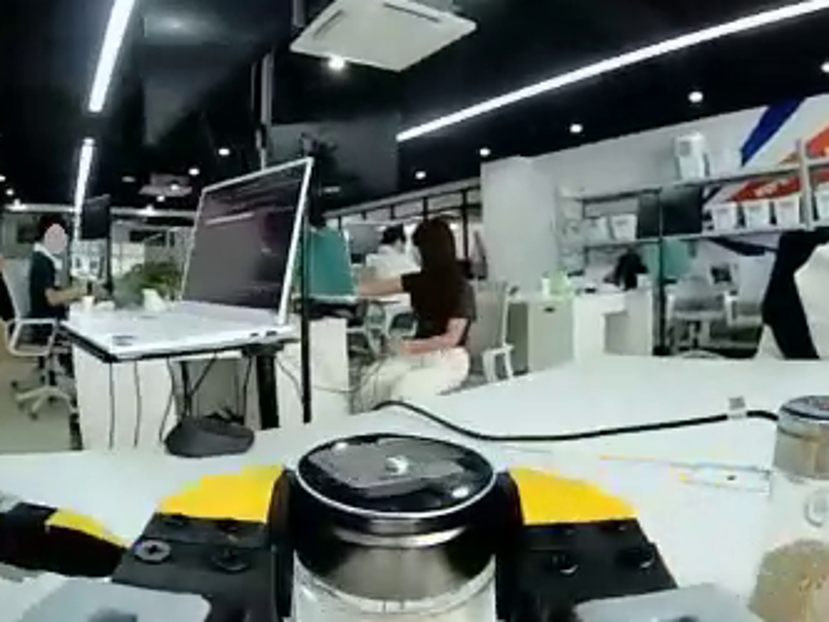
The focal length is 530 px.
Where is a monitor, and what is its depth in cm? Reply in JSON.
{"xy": [247, 217], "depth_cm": 81.5}
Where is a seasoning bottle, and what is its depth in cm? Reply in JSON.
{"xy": [807, 511], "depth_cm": 14.3}
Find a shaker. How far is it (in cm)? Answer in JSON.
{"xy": [392, 511], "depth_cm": 8.8}
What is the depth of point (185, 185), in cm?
585.0
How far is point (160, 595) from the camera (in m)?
0.053
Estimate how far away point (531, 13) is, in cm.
374.1
